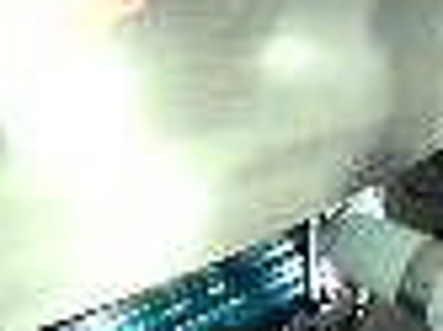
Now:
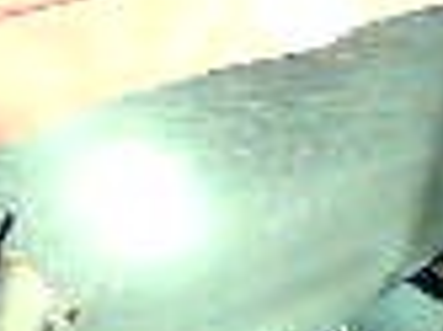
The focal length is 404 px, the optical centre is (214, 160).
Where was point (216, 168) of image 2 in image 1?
[109, 44]
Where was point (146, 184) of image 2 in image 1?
[58, 52]
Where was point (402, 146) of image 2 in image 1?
[298, 47]
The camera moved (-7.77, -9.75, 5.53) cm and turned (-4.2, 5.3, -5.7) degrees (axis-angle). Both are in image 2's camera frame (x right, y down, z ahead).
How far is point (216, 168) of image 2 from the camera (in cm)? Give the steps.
Match in image 1: (109, 44)
Lens distortion: small
Without the rotation = (109, 44) rotated by (4.2, -5.3, 5.7) degrees = (79, -5)
Parallax in y = -5 - 168 = -173 px
Pixels from centre = -5 - 160 = -165 px
Depth = (focal length · move down - pixels from centre · move ahead) / parallax = (404 · (-9.75) - (-165) · 5.53) / (-173) = (-3939 - (-912.45)) / (-173) = -3026.55 / (-173) = 17.5 cm
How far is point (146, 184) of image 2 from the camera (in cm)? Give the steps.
Match in image 1: (58, 52)
Lens distortion: too large to triangulate
Depth ≈ 15.3 cm
